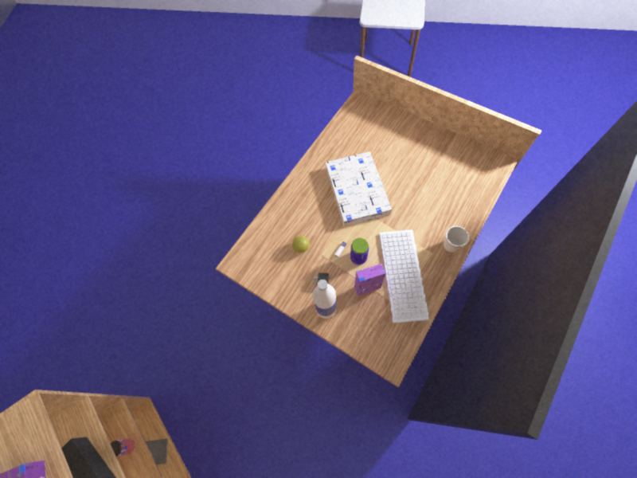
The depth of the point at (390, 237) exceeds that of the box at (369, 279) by 0.22 meters.
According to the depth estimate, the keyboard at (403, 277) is 1.44 meters from the camera.
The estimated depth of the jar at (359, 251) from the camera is 1.38 meters.
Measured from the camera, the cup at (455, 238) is 1.50 meters away.
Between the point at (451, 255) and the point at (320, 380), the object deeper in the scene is the point at (320, 380).
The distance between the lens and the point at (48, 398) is 1.43 meters.
